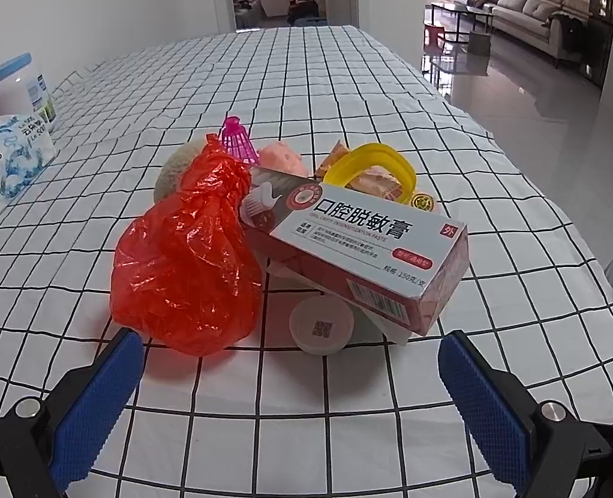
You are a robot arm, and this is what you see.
**Question:** Roughly how far is the surface at (389, 84) from the surface at (224, 86) in the actual scene?
**Answer:** 0.288 metres.

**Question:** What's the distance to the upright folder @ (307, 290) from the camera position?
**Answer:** I'd need a view that shows the upright folder, and this one doesn't.

**Question:** How far is the surface at (304, 480) from me, looking through this camera?
**Answer:** 0.166 metres.

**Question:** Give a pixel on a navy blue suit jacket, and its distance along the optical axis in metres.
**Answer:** I can't answer that: there isn't a navy blue suit jacket in the photo.

**Question:** Need depth of the worktop @ (292, 464) from the camera.
**Answer:** 0.173 metres.

